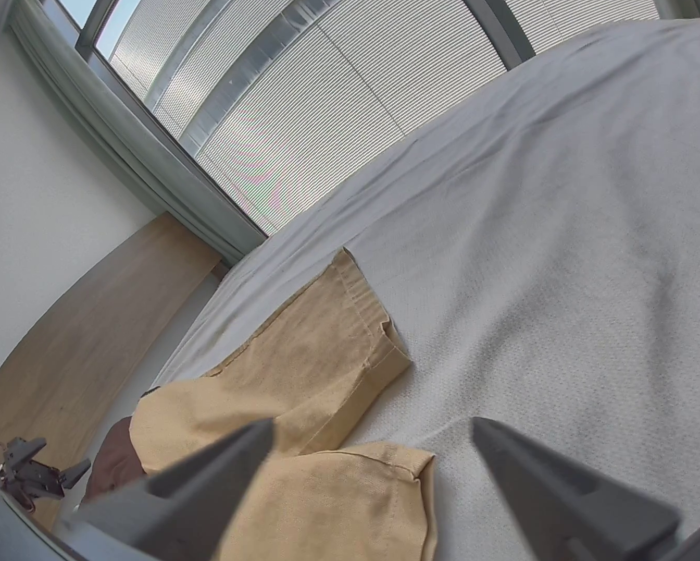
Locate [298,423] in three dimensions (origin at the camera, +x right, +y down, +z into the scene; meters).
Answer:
(-0.037, 0.099, 0.174)

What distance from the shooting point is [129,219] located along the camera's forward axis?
1.136 m

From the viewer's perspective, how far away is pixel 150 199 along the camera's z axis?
1195mm

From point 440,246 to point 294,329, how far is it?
0.190 meters

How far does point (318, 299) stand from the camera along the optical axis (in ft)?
1.071

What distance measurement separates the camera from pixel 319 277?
1.199 feet

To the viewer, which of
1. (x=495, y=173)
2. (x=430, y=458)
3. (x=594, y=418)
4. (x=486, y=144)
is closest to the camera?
(x=594, y=418)

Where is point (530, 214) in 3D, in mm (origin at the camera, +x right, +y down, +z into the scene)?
(138, -51, 177)

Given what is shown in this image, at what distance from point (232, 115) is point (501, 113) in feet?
3.741

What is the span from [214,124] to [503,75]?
1209 millimetres

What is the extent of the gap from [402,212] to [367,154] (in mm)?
865

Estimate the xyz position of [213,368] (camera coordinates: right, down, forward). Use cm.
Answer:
(-24.2, 15.3, 44.0)

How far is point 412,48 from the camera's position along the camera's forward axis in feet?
2.685

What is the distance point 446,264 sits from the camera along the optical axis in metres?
0.210

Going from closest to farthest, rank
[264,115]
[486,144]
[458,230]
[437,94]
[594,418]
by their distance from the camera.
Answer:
[594,418] < [458,230] < [486,144] < [437,94] < [264,115]

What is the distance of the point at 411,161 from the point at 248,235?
98.8 cm

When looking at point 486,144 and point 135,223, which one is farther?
point 135,223

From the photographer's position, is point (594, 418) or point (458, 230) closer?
point (594, 418)

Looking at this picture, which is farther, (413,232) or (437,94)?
(437,94)

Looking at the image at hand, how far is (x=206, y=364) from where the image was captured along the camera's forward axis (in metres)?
0.508

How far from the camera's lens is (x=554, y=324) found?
0.365ft

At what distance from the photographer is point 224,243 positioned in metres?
1.307

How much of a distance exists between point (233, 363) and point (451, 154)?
0.484 metres
